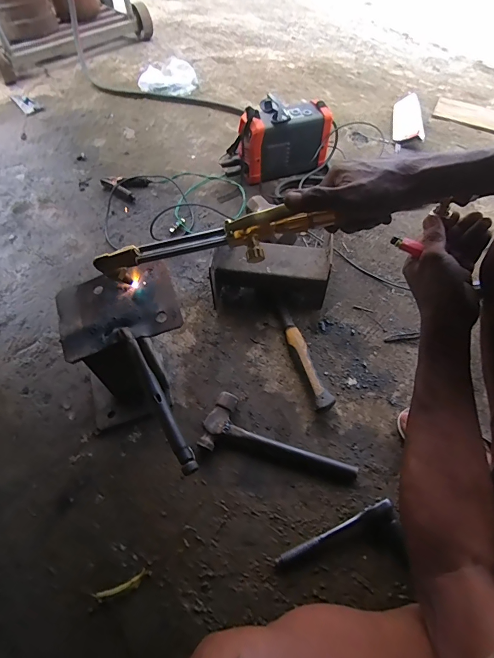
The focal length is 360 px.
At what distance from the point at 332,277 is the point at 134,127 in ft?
2.98

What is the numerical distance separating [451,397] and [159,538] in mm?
468

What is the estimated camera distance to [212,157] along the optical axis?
1129 mm

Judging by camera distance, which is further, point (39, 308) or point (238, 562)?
point (39, 308)

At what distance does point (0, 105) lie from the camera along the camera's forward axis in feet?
4.35

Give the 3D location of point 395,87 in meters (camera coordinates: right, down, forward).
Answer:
(0.646, -1.051, 1.555)

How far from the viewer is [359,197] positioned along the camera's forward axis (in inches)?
13.76

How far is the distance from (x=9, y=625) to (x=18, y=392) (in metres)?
0.37

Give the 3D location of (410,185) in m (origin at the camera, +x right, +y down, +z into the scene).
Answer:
(0.156, -0.136, 0.339)

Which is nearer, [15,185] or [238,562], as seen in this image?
[238,562]

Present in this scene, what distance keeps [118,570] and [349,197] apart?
0.59 m

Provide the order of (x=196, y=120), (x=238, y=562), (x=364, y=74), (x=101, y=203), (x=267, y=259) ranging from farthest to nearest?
1. (x=364, y=74)
2. (x=196, y=120)
3. (x=101, y=203)
4. (x=267, y=259)
5. (x=238, y=562)

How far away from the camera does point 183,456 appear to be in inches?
15.85

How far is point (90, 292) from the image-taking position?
0.53 metres

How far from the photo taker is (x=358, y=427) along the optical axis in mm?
629

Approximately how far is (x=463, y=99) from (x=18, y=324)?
192.8cm

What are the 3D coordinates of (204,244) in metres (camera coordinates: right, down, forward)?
(-0.050, -0.099, 0.419)

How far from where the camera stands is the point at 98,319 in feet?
1.64

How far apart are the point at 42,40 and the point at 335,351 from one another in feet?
5.70

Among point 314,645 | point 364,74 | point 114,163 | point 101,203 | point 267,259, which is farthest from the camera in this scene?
point 364,74

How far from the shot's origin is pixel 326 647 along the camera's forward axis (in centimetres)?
21.6

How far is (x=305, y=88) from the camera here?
143.0 centimetres

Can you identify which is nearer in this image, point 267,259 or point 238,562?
point 238,562
